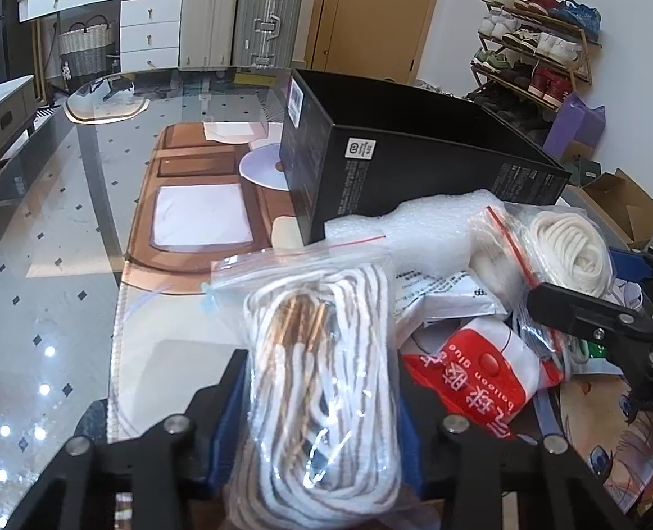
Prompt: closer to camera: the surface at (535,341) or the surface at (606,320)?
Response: the surface at (606,320)

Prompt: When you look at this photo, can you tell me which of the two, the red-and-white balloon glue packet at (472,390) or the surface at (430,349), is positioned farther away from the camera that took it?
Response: the surface at (430,349)

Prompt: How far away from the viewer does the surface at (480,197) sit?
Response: approximately 16.4 cm

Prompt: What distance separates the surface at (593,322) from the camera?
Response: approximately 10.7 cm

